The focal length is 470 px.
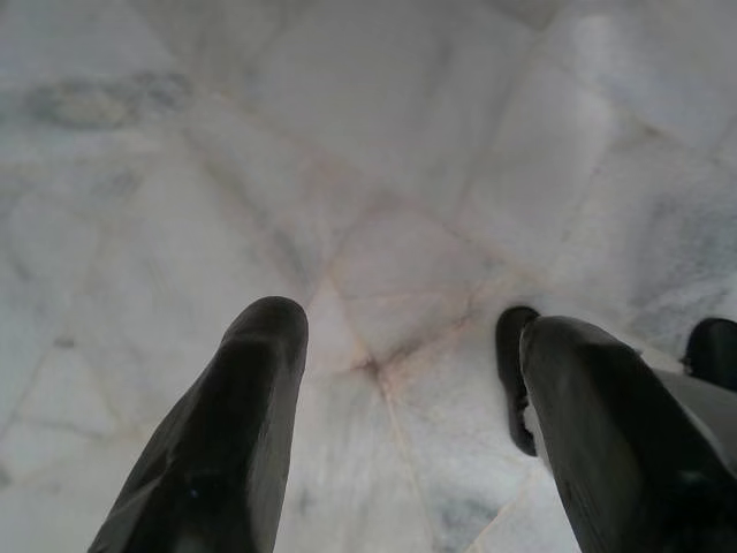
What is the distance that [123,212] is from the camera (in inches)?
26.98

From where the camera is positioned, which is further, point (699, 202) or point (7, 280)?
point (7, 280)

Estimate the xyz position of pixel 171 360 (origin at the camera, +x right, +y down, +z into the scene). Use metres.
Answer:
(-0.294, 0.124, 0.678)

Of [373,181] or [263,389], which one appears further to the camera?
[373,181]

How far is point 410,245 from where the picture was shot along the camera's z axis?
2.117ft

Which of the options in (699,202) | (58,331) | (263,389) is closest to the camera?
(263,389)

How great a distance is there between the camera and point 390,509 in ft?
2.117

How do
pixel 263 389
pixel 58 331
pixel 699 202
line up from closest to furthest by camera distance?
1. pixel 263 389
2. pixel 699 202
3. pixel 58 331

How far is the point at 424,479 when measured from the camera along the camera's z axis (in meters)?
0.640

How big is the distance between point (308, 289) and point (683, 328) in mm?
511

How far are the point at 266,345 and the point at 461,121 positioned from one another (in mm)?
625

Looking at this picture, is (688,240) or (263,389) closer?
(263,389)

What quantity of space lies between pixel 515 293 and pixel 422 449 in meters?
0.251

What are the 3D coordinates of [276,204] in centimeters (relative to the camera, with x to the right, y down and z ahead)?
(-13.5, -10.1, 66.2)

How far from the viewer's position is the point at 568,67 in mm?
632

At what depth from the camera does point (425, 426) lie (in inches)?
25.21

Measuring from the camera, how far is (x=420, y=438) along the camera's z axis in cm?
64.1

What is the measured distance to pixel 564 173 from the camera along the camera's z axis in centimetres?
63.0

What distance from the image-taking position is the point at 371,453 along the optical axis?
648mm

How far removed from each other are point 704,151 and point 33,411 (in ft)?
3.385

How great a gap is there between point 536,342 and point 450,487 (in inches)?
24.04

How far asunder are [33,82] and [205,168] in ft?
1.167

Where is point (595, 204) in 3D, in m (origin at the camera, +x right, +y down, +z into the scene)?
(0.304, -0.096, 0.626)
